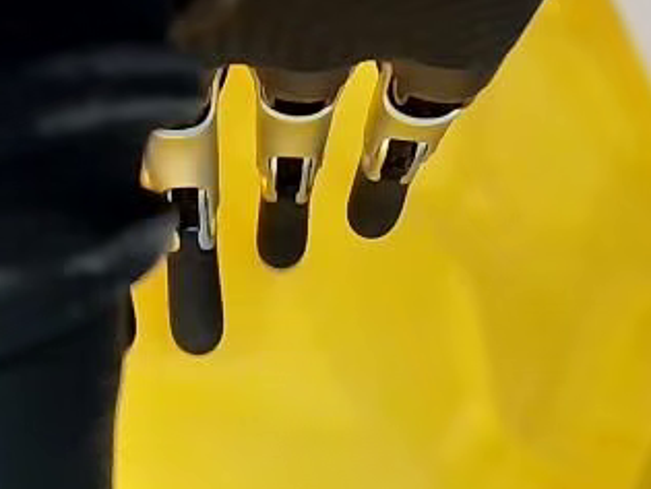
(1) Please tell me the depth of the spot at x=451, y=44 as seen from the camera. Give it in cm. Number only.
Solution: 8.4
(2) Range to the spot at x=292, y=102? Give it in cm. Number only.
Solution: 11.5
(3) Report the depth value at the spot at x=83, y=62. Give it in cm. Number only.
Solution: 4.7
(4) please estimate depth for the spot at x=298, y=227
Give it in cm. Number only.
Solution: 15.7
